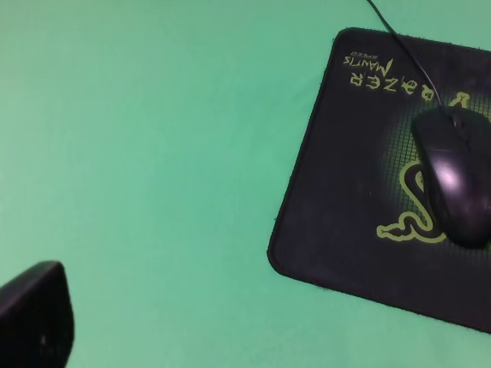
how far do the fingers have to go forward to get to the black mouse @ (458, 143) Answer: About 0.247 m.
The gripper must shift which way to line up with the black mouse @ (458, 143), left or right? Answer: Right.
